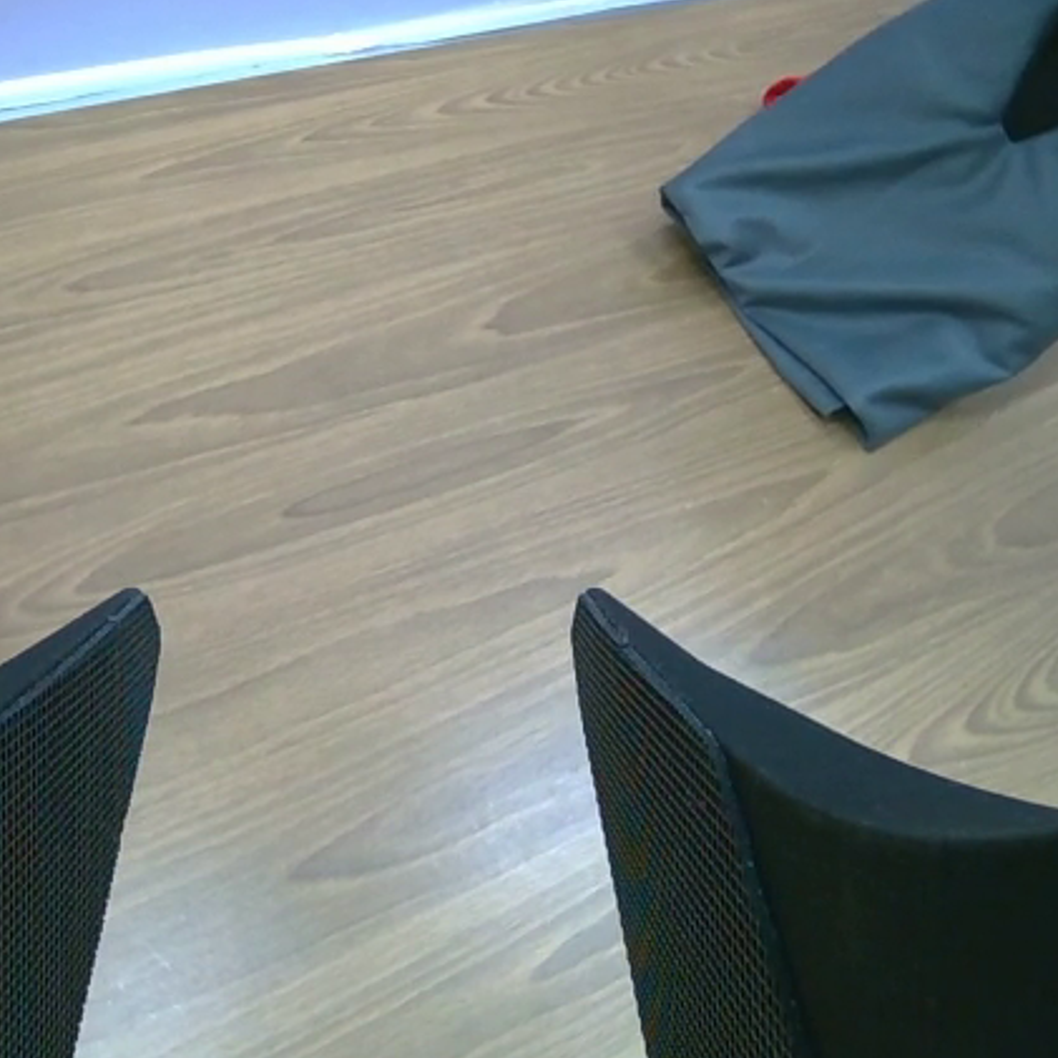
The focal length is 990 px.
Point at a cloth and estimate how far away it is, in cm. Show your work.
Location: (900, 252)
Edge pixels: (849, 48), (1054, 340)
Size in the image = sqrt((1054 - 849)^2 + (340 - 48)^2) = 357 px
Actual size: about 18.1 cm
Depth = focal length * actual size / size in the image = 990 * 18.1 / 357 = 50.2 cm
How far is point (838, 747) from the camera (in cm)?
8.7
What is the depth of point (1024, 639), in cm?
45.7
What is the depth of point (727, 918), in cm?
8.0
